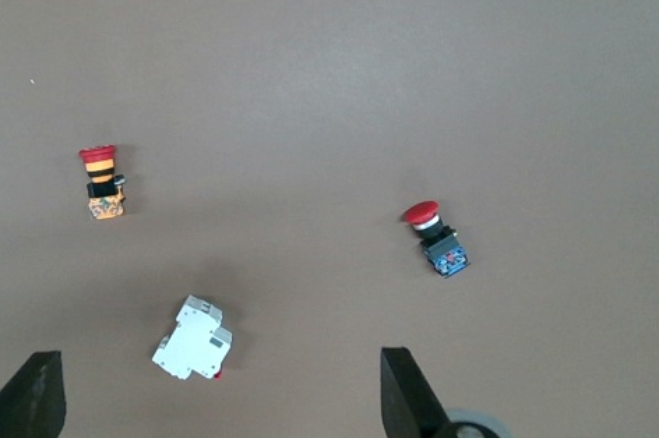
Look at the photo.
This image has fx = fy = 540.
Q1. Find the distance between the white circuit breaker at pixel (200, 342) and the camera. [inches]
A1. ~22.8 inches

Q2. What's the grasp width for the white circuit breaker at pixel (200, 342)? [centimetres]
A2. ~6.2 centimetres

